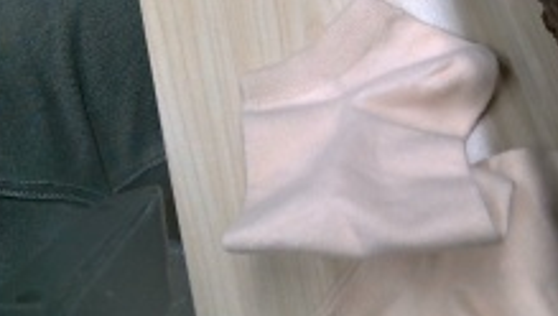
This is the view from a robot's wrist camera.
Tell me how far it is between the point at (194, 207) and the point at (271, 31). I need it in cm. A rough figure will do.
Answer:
approximately 8 cm
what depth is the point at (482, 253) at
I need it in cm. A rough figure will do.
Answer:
approximately 17 cm
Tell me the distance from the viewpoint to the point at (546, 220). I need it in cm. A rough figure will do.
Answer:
approximately 16 cm
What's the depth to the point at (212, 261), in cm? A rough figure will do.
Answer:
approximately 21 cm
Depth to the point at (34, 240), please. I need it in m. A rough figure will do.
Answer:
approximately 0.32 m
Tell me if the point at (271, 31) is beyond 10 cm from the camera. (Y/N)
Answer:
Y
